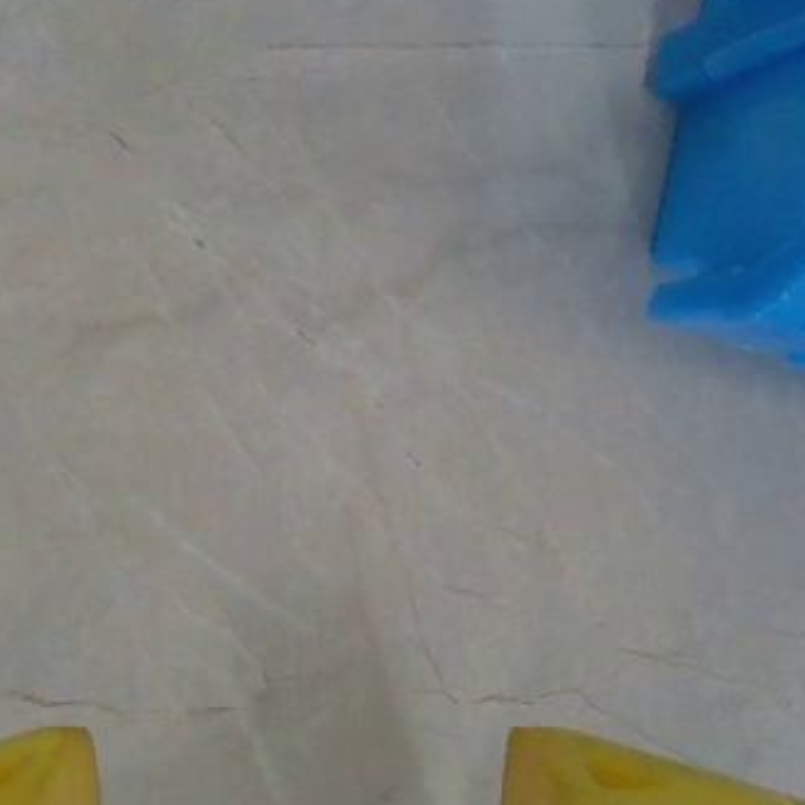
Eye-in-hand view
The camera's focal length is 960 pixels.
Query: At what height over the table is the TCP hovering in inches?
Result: 5.0 inches
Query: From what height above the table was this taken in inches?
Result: 8.4 inches
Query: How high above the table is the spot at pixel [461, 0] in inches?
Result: 0.0 inches
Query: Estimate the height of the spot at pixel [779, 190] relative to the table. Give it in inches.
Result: 1.9 inches
